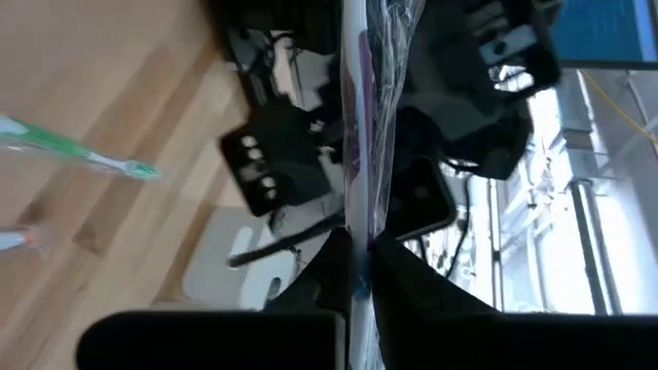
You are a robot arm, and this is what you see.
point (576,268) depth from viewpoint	3319 mm
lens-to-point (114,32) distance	262 mm
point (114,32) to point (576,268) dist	4151 mm
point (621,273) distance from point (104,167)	3996 mm
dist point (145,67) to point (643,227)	3966 mm
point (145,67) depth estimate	298 mm
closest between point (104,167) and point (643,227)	Point (104,167)
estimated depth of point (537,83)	170 mm
